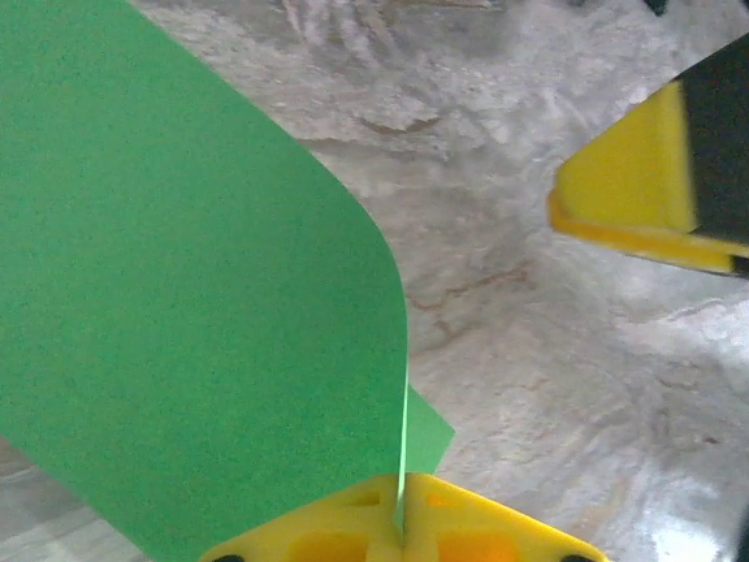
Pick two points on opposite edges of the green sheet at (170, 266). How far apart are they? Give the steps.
Real size ~ 12.8 cm
Endpoints: (22, 447), (282, 131)
Size in pixels = sqrt((282 - 22)**2 + (447 - 131)**2) = 409 px
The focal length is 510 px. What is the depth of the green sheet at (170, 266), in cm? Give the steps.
Depth = focal length * real size / size in pixels = 510 * 12.8 / 409 = 16.0 cm
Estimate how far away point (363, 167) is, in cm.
20.1
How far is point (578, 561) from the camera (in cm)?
6.2
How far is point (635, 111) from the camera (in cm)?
12.1
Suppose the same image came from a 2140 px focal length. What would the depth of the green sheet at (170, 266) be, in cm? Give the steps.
Depth = focal length * real size / size in pixels = 2140 * 12.8 / 409 = 67.0 cm
